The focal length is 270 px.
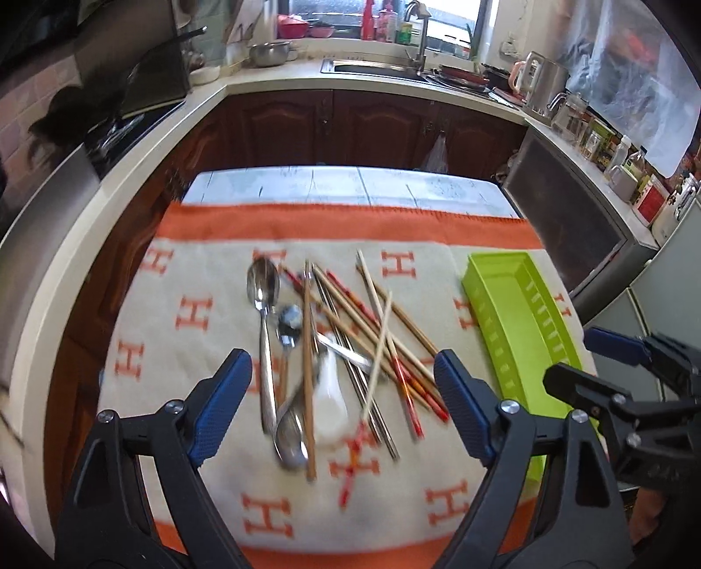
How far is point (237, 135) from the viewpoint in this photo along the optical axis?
2.550 feet

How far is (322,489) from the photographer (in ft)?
0.602

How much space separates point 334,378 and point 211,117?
30.70 inches

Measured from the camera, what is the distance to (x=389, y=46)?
0.935 metres

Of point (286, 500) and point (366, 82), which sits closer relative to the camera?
point (286, 500)

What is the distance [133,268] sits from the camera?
378 millimetres

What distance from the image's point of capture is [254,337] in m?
0.270

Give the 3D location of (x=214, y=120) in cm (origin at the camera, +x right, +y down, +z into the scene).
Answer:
(-39.2, -47.0, 65.5)

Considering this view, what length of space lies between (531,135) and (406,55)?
2.324ft

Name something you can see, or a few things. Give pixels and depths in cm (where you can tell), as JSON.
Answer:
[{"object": "empty lime-green tray", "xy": [522, 324], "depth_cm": 30.2}, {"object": "stove", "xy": [132, 127]}, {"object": "sink", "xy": [373, 68], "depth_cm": 84.7}, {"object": "steel appliance", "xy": [565, 228], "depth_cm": 62.7}, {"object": "white ceramic spoon", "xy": [331, 394], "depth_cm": 23.5}, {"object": "small table", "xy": [351, 184], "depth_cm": 45.6}]

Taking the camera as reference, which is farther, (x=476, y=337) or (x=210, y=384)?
(x=476, y=337)

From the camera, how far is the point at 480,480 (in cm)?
18.7

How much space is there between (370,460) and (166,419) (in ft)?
0.671

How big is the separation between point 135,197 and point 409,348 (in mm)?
492

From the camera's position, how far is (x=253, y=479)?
0.597ft

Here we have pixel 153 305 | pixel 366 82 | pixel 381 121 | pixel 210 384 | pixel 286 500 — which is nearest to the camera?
pixel 210 384

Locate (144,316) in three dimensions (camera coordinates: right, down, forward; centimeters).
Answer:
(-24.4, 5.1, 26.3)

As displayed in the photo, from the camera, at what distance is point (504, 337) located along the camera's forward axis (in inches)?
9.95
